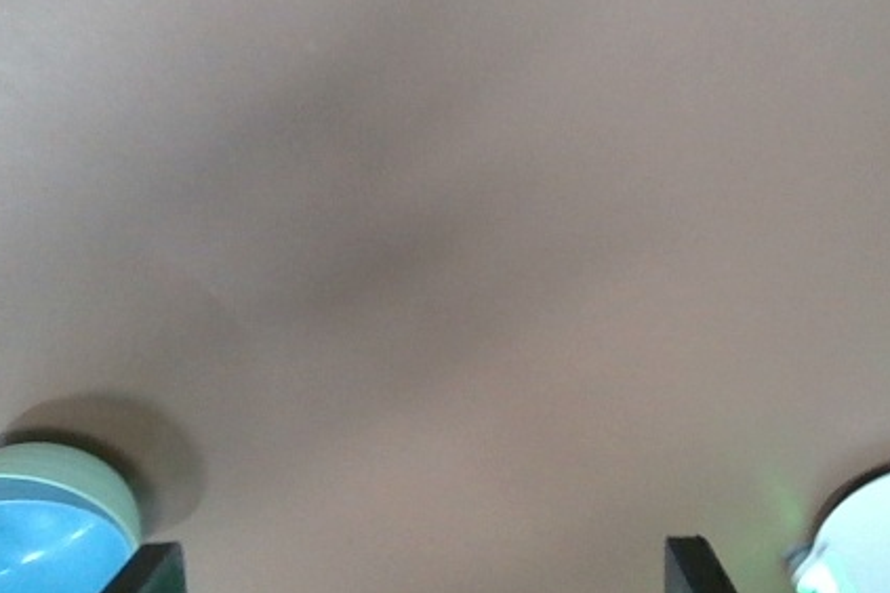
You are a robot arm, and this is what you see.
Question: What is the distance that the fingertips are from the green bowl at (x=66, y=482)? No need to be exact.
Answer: Roughly 41 cm

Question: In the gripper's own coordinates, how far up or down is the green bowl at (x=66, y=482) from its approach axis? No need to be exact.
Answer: Down by 12 cm

